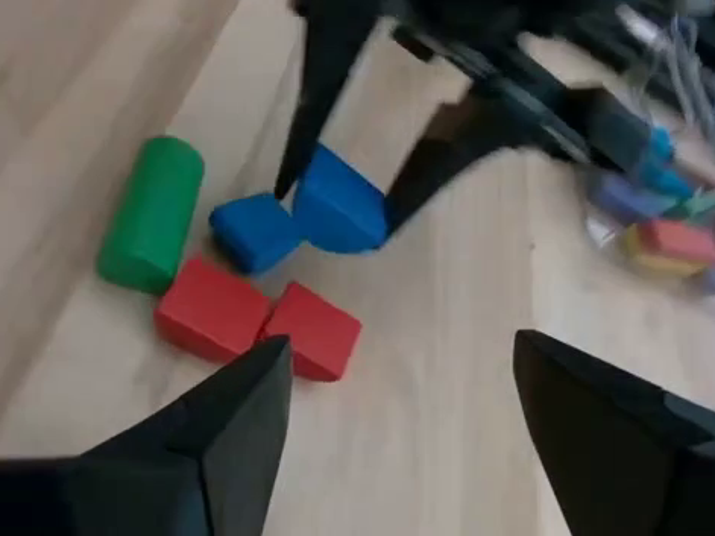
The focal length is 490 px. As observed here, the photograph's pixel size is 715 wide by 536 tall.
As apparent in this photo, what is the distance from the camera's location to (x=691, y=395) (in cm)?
34.1

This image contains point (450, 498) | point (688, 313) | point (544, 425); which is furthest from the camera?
point (688, 313)

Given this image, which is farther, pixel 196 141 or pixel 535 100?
pixel 196 141

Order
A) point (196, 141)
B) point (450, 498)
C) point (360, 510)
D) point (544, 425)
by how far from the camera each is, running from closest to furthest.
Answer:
point (544, 425) → point (360, 510) → point (450, 498) → point (196, 141)

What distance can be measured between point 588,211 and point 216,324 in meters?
0.309

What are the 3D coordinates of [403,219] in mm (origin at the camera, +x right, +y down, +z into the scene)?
(18, -19, 195)

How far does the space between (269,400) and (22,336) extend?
14.1cm

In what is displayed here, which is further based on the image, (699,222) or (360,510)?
(699,222)

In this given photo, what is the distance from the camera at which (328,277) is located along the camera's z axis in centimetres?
24.8

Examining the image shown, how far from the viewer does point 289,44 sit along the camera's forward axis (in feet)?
1.030

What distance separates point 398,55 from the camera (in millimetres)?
364

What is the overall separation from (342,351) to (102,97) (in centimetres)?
16.8

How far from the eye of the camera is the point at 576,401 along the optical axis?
0.080 m

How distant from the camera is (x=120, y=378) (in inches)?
7.28

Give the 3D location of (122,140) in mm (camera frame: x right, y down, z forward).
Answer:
(-111, -60, 230)

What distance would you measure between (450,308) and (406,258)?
37 millimetres

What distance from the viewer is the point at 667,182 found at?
0.392m

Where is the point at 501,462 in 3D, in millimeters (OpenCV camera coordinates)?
(72, 97, 246)

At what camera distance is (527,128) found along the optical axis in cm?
17.7

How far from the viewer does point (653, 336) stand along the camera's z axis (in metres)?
0.350

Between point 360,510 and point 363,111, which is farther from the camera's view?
point 363,111

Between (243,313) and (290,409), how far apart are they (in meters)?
0.046

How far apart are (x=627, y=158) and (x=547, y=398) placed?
0.134 metres
